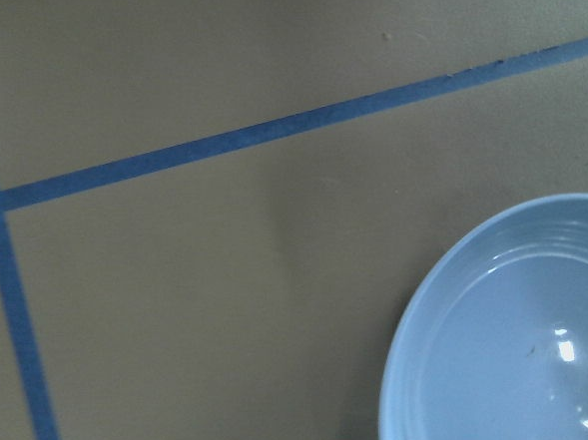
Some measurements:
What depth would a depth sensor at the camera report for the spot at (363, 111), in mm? 232 millimeters
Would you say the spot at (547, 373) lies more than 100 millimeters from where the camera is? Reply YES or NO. YES
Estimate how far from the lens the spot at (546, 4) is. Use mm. 248 millimeters
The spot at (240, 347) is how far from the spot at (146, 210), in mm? 78 millimeters
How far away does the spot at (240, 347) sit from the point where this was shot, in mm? 218 millimeters
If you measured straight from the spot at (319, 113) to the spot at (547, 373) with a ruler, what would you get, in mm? 174 millimeters
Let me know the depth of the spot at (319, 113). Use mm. 229 millimeters
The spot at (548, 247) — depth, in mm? 230 millimeters
